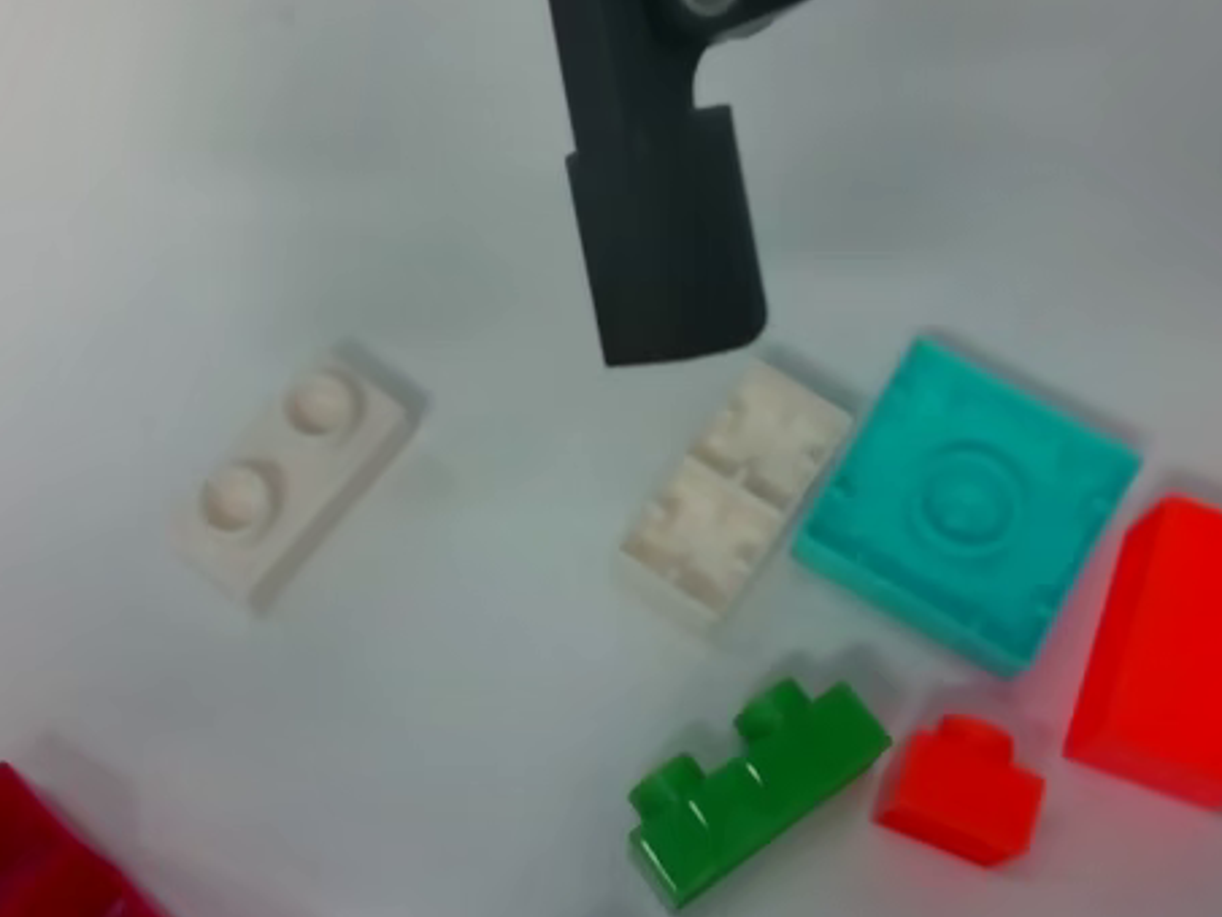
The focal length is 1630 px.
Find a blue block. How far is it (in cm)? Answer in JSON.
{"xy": [971, 496], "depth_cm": 20.2}
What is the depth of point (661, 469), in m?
0.21
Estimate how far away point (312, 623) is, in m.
0.21
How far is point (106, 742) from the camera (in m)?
0.20
